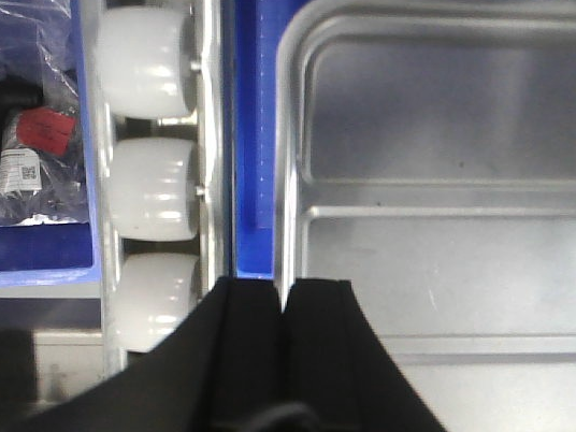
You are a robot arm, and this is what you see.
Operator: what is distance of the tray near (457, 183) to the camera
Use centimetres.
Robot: Roughly 14.2 centimetres from the viewpoint.
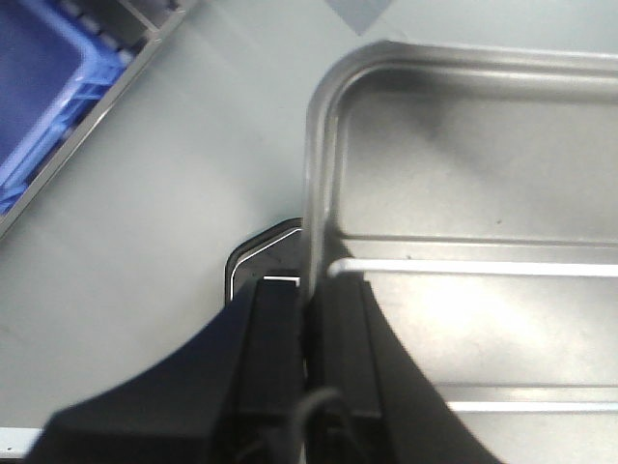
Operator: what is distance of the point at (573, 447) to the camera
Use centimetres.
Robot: Roughly 17.3 centimetres from the viewpoint.
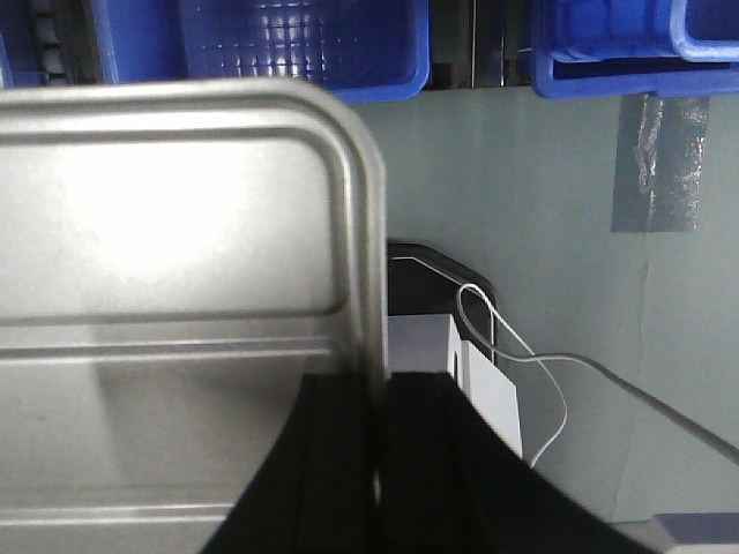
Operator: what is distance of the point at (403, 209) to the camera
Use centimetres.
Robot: Roughly 105.1 centimetres from the viewpoint.
